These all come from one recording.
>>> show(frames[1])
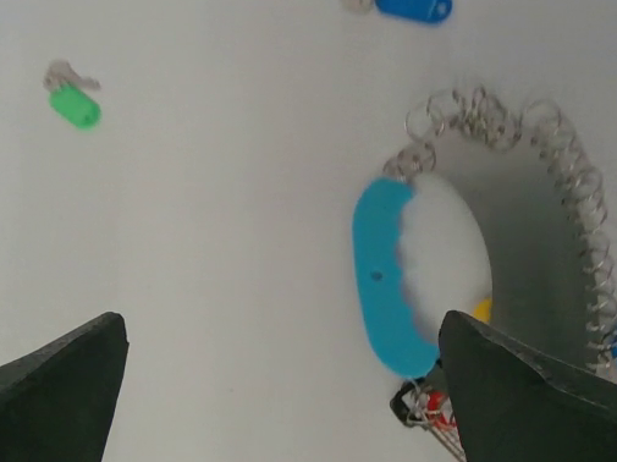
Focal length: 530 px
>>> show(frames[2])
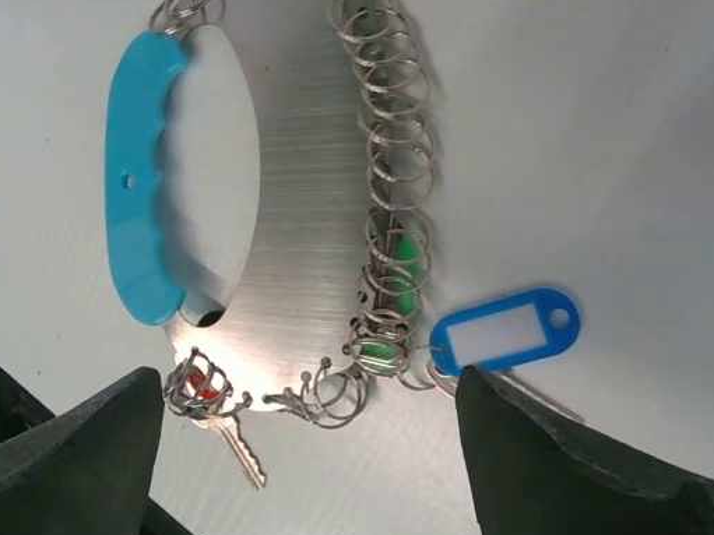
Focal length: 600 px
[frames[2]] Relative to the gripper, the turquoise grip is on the left.
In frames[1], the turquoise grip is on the right.
